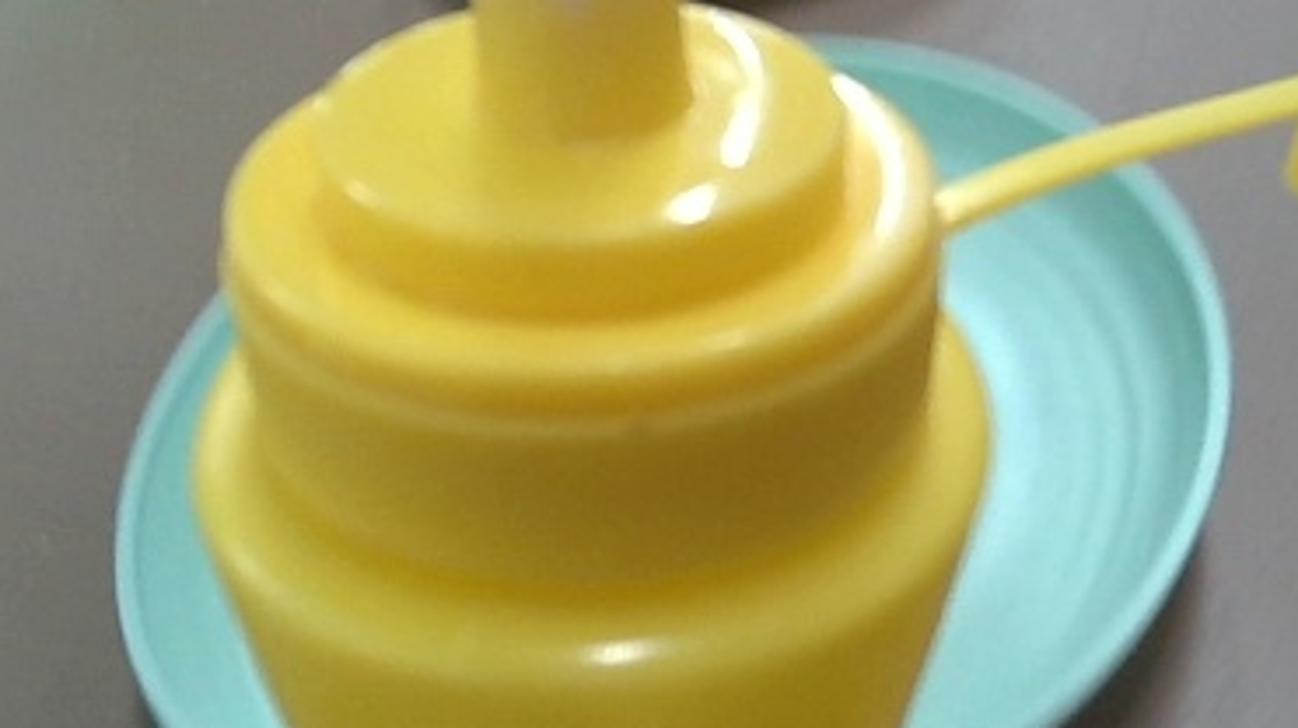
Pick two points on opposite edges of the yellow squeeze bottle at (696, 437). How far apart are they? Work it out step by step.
Physical size ~ 3.5 cm
Edge pixels: (226, 280), (965, 528)
Size in the image = sqrt((965 - 226)**2 + (528 - 280)**2) = 780 px
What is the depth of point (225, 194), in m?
0.350
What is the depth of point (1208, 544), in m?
0.229
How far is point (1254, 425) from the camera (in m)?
0.244
